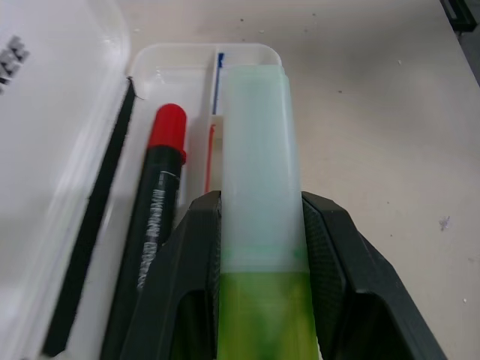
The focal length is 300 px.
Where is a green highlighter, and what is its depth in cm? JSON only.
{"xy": [259, 226], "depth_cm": 8.3}
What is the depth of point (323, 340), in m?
0.068
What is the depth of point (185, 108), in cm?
17.5
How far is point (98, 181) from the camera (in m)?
0.141
